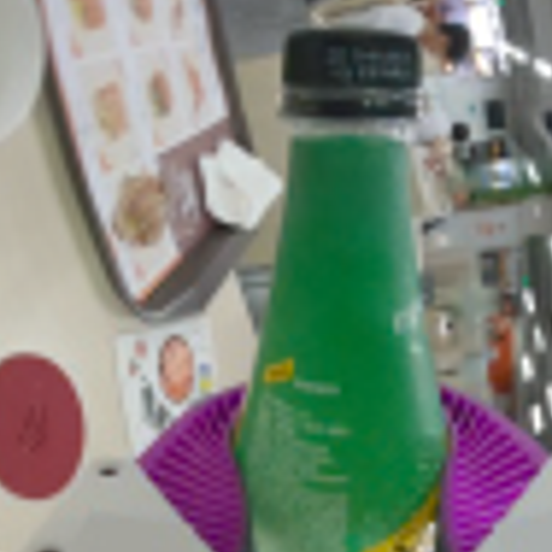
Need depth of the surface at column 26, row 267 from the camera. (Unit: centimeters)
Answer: 28.5
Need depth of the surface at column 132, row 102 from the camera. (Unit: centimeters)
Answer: 38.7
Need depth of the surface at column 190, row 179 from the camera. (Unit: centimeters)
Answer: 47.2
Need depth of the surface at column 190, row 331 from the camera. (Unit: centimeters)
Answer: 46.6
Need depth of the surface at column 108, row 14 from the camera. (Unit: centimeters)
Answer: 35.1
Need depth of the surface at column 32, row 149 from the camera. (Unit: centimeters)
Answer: 29.1
